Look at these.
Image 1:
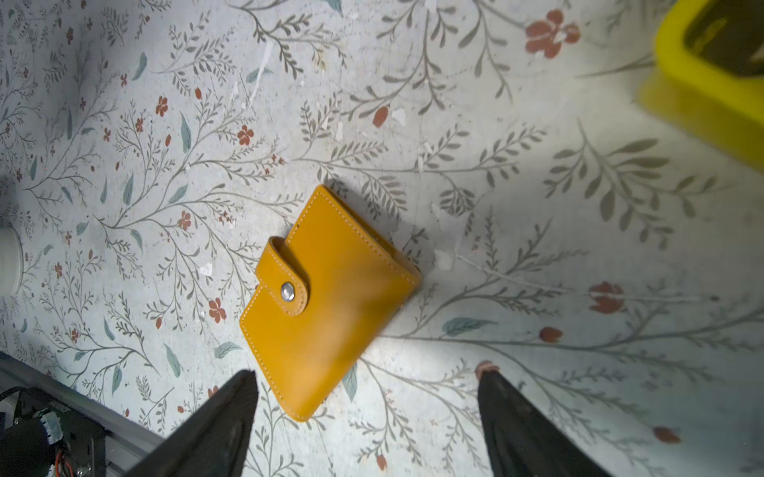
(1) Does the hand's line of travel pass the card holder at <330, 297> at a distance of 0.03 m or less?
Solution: yes
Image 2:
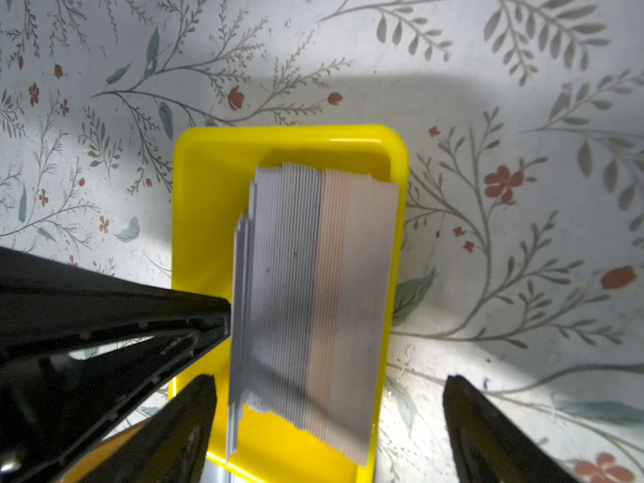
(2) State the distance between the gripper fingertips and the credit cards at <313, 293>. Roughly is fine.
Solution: 0.03 m
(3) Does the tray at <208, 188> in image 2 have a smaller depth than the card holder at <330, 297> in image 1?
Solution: yes
